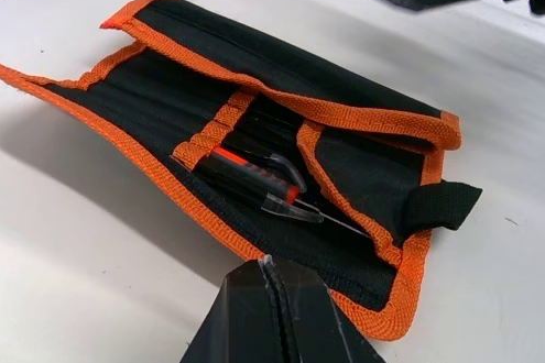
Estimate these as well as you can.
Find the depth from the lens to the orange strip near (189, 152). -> Around 17.0 cm.
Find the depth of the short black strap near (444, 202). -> Around 17.1 cm.
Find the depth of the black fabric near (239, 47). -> Around 21.8 cm.
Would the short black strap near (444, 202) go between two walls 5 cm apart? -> Yes.
